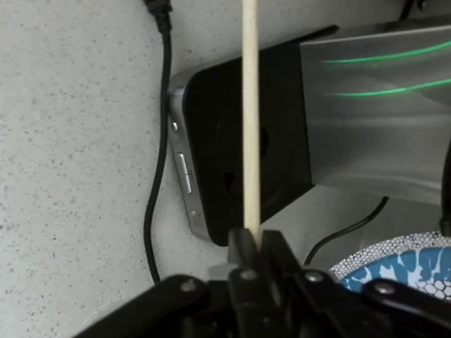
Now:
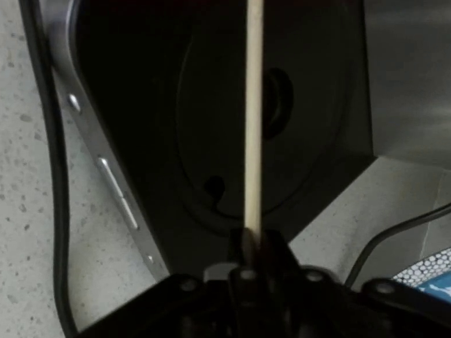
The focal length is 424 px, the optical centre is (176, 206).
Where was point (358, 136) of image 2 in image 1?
[302, 171]
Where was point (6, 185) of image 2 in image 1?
[135, 162]
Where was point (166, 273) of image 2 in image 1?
[203, 217]
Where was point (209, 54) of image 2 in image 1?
[231, 114]
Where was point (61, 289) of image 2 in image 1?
[149, 221]
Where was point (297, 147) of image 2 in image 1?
[269, 168]
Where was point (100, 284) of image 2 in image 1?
[164, 227]
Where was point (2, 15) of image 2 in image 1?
[148, 89]
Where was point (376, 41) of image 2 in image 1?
[310, 121]
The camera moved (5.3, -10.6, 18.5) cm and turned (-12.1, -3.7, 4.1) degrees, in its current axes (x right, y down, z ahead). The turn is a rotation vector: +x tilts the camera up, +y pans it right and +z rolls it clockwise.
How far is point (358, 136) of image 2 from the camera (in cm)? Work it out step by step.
Same point in image 1: (302, 171)
Lens distortion: small
Corrected for the turn = (302, 171) rotated by (12.1, 3.7, -4.1) degrees = (332, 65)
Disparity in y = 65 - 136 = -71 px
Pixels from centre = 65 - 206 = -141 px
Depth = (focal length × move down - pixels from centre × move ahead) / disparity = (424 × (-10.6) - (-141) × 18.5) / (-71) = (-4494.4 - (-2608.5)) / (-71) = -1885.9 / (-71) = 26.6 cm
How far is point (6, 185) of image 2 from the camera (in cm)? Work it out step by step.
Same point in image 1: (135, 162)
Lens distortion: small
Corrected for the turn = (135, 162) rotated by (12.1, 3.7, -4.1) degrees = (155, 71)
Disparity in x = 155 - 6 = 149 px
Pixels from centre = 155 - 176 = -21 px
Depth = (focal length × move right - pixels from centre × move ahead) / disparity = (424 × 5.3 - (-21) × 18.5) / 149 = (2247.2 - (-388.5)) / 149 = 2635.7 / 149 = 17.7 cm
